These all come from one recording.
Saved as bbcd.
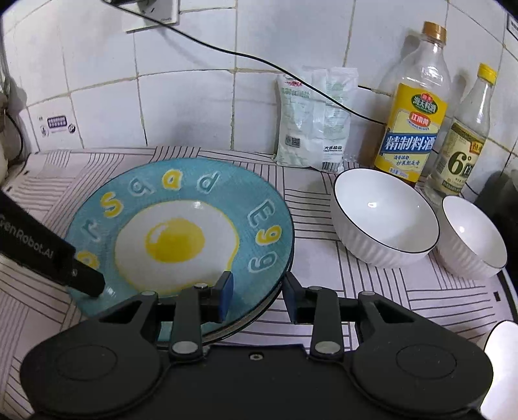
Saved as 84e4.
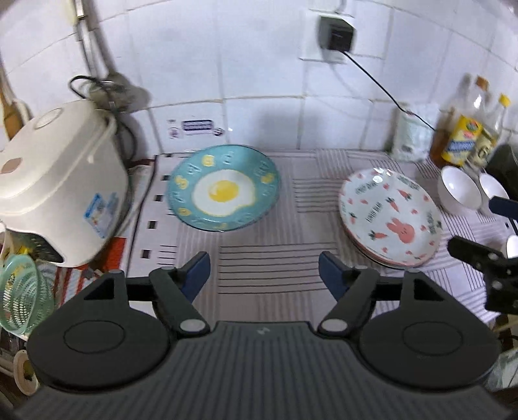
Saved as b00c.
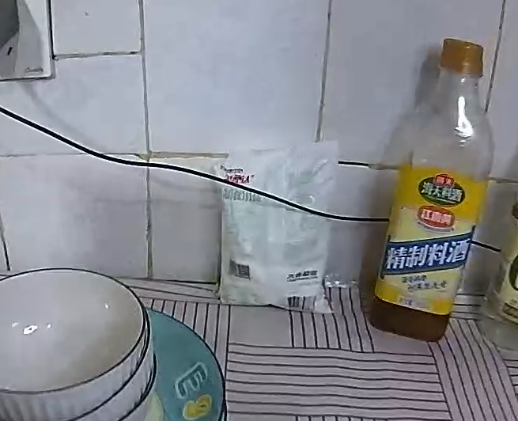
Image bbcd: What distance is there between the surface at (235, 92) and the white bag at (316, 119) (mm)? 122 mm
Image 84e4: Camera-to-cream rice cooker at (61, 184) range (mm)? 238 mm
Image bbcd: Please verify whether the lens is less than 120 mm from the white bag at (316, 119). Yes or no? No
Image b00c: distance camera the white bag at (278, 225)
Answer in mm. 505 mm
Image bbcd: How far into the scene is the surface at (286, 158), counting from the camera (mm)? 332 mm
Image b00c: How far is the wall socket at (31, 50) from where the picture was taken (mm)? 462 mm
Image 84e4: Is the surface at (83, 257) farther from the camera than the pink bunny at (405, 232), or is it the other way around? The pink bunny at (405, 232)
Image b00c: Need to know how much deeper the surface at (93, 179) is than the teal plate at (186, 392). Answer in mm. 131 mm
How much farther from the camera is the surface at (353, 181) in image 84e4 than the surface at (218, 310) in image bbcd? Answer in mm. 320 mm
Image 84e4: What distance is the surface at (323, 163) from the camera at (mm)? 485 mm
